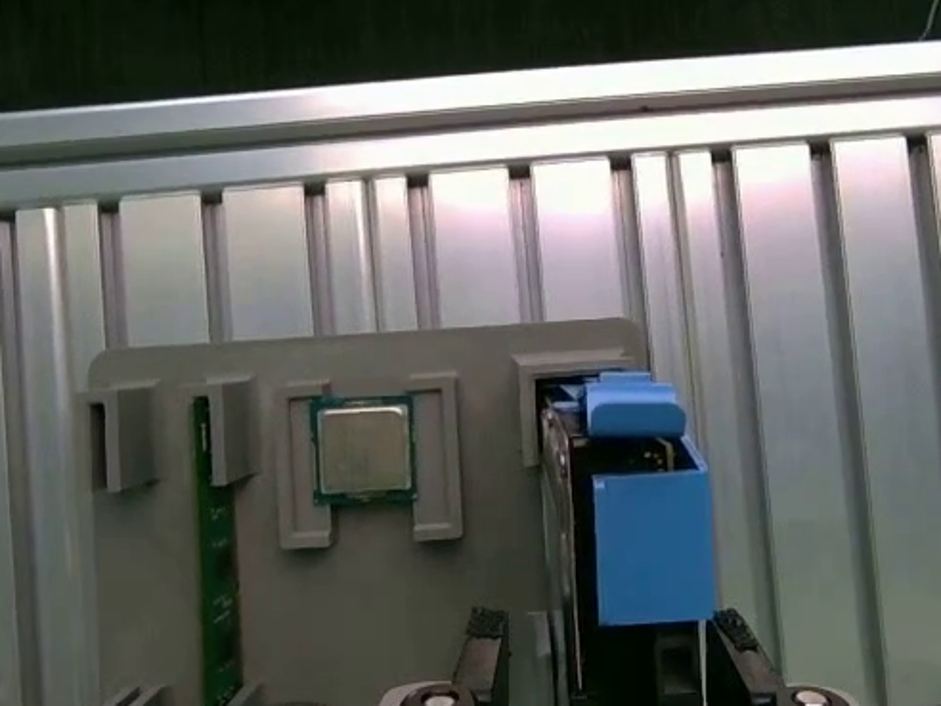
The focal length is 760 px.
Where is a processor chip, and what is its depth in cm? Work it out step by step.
Position in the image: (360, 437)
Edge pixels: (361, 401), (365, 500)
Size in pixels = sqrt((365 - 361)^2 + (500 - 401)^2) = 99 px
Real size ≈ 3.5 cm
Distance from the camera = focal length * real size / size in pixels = 760 * 3.5 / 99 = 26.9 cm
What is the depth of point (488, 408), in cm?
27.8
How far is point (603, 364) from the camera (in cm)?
27.1
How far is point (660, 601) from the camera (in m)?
0.132
